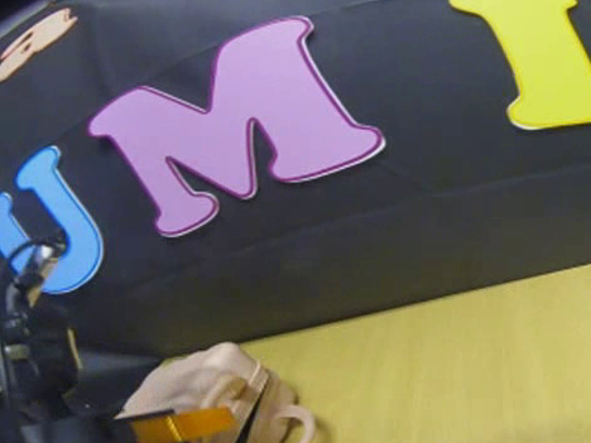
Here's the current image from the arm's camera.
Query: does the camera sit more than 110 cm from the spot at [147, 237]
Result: no
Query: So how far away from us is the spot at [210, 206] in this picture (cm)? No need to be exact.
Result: 56 cm
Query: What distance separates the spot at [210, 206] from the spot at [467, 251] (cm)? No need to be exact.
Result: 38 cm
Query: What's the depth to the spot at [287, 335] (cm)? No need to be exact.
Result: 70 cm
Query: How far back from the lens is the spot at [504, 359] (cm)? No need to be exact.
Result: 35 cm
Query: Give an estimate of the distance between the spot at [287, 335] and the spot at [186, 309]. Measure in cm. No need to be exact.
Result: 21 cm
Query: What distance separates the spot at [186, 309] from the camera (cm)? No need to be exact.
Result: 69 cm
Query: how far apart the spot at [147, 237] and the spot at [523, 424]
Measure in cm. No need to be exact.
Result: 62 cm
